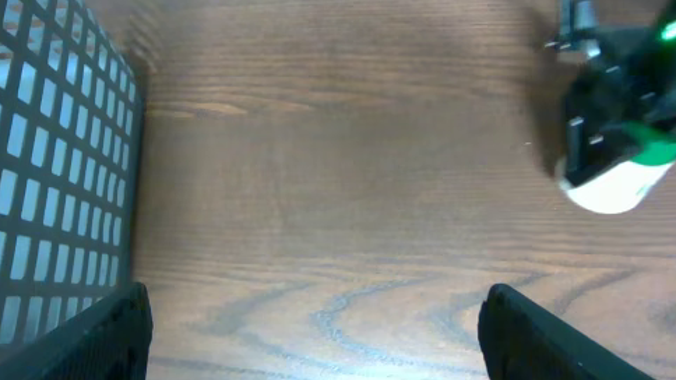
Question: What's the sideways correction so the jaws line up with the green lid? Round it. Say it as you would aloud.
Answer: Right: twenty-five centimetres.

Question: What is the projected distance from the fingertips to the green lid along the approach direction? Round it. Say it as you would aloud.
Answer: Twenty-one centimetres.

